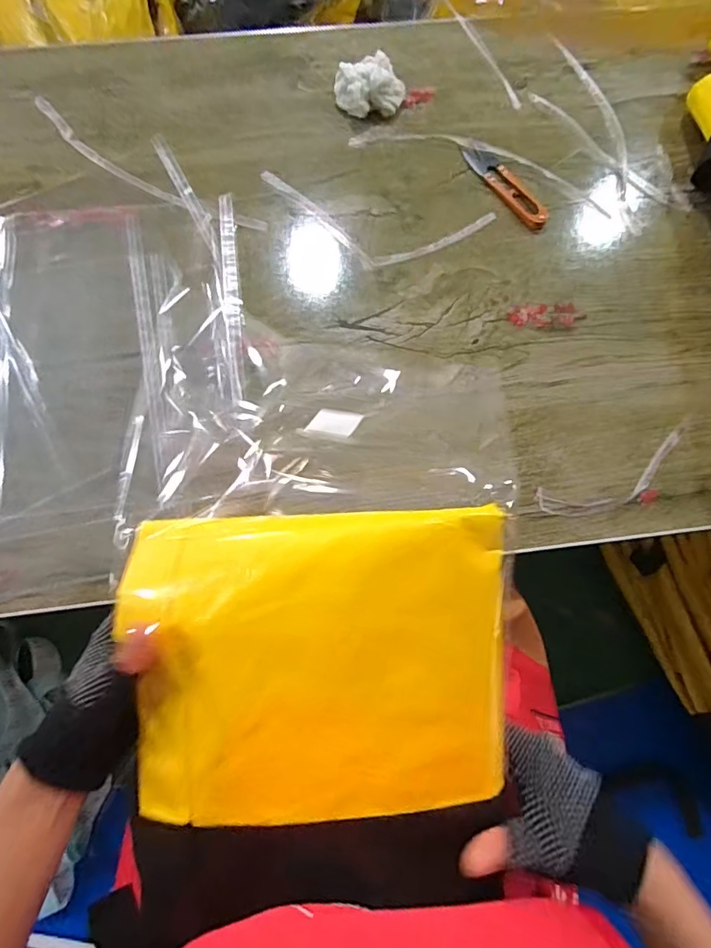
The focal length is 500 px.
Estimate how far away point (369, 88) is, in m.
0.501
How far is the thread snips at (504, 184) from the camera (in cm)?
50.7
